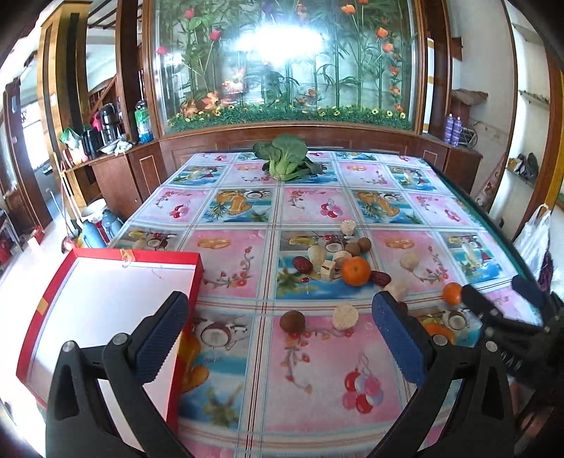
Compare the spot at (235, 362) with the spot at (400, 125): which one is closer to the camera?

The spot at (235, 362).

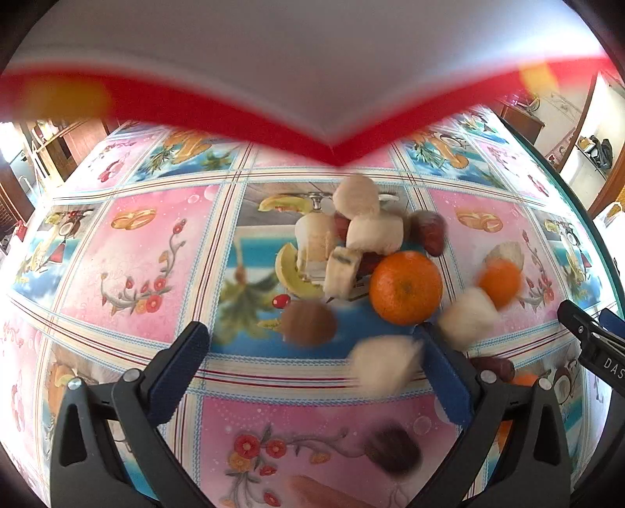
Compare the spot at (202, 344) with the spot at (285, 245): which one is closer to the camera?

The spot at (202, 344).

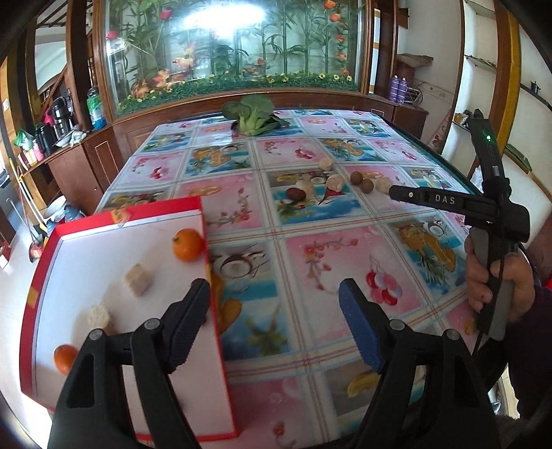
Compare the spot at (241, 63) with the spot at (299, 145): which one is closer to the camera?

The spot at (299, 145).

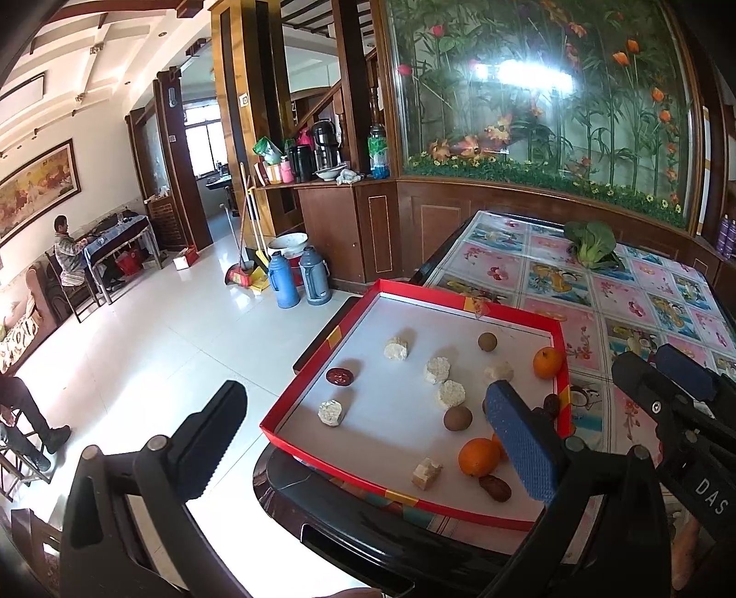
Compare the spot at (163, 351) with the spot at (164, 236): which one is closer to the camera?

The spot at (163, 351).

